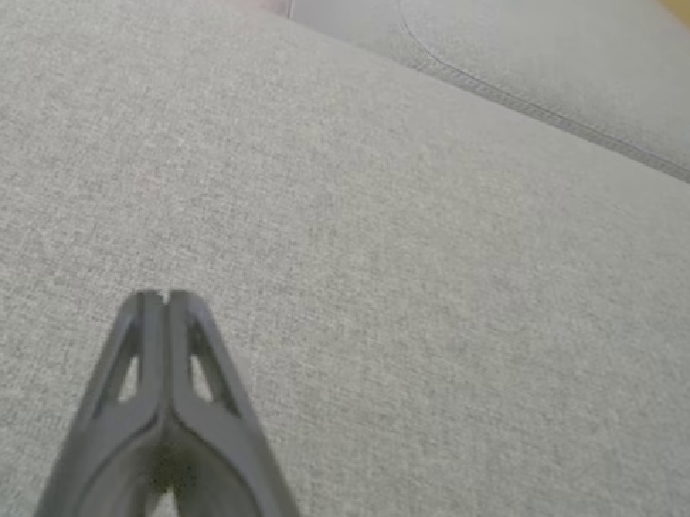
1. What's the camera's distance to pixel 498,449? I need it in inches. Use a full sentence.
The z-distance from the camera to pixel 498,449 is 8.0 in.
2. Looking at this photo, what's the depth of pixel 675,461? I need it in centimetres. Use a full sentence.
Pixel 675,461 is at a depth of 23.6 cm.
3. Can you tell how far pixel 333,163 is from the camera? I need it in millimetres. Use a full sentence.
Pixel 333,163 is at a depth of 275 mm.
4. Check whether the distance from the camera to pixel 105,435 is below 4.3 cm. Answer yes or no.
no
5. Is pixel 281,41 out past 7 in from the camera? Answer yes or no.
yes
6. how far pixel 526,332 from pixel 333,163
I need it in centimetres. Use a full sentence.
Measured in 3D, the distance from pixel 526,332 to pixel 333,163 is 9.1 cm.
